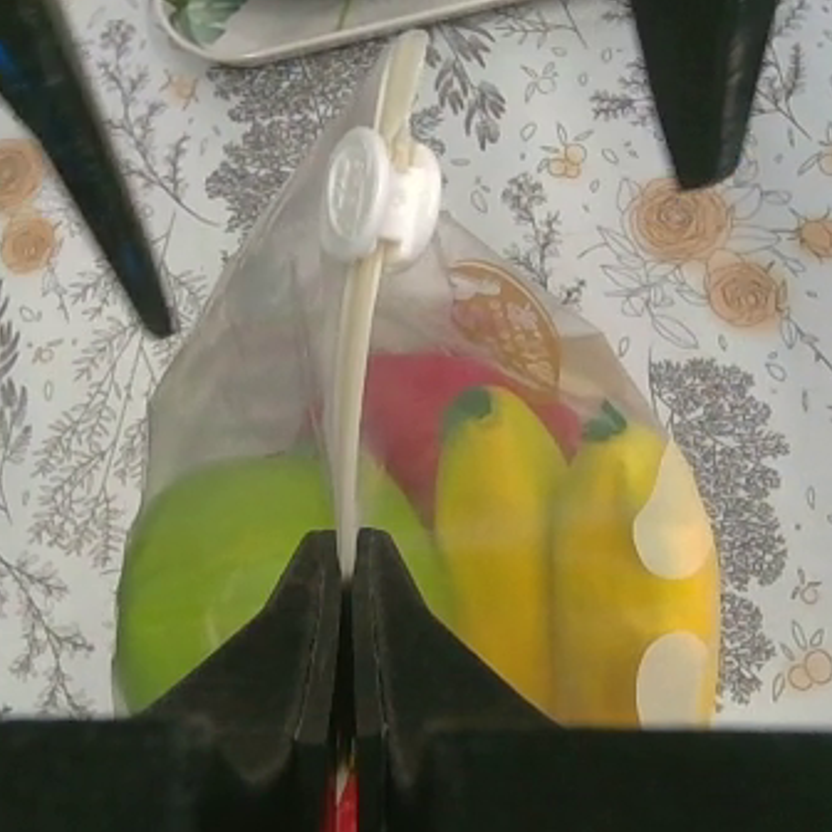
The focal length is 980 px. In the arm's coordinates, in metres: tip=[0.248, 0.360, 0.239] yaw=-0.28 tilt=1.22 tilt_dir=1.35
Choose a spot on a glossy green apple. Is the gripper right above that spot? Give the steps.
Glossy green apple: at (214, 541)
Where the gripper would land: (455, 681)
Offset right in the picture ≈ -0.035 m
Offset up in the picture ≈ 0.012 m
Picture right, in the arm's axes = (cos(yaw), sin(yaw)) = (cos(-0.28), sin(-0.28)) = (0.961, -0.276)
Picture up, in the arm's axes = (-sin(yaw), cos(yaw)) = (0.276, 0.961)
Move = offset right × picture right + offset up × picture up = -0.035 × (0.961, -0.276) + 0.012 × (0.276, 0.961) = (-0.030, 0.021) m
New position = tip + move = (0.248, 0.360) + (-0.030, 0.021) = (0.218, 0.381) m
Length of the move = √((-0.030)² + 0.021²) = 0.037 m
Lined up (within 0.02 m)? 0.037 ≥ 0.02, so no
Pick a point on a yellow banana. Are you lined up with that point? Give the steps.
Yellow banana: at (498, 466)
Where the gripper would land: (455, 681)
Offset right in the picture ≈ 0.022 m
Offset up in the picture ≈ 0.025 m
Picture right, in the arm's axes = (cos(yaw), sin(yaw)) = (cos(-0.28), sin(-0.28)) = (0.961, -0.276)
Picture up, in the arm's axes = (-sin(yaw), cos(yaw)) = (0.276, 0.961)
Move = offset right × picture right + offset up × picture up = 0.022 × (0.961, -0.276) + 0.025 × (0.276, 0.961) = (0.028, 0.018) m
New position = tip + move = (0.248, 0.360) + (0.028, 0.018) = (0.276, 0.378) m
Length of the move = √(0.028² + 0.018²) = 0.033 m
Lined up (within 0.02 m)? 0.033 ≥ 0.02, so no
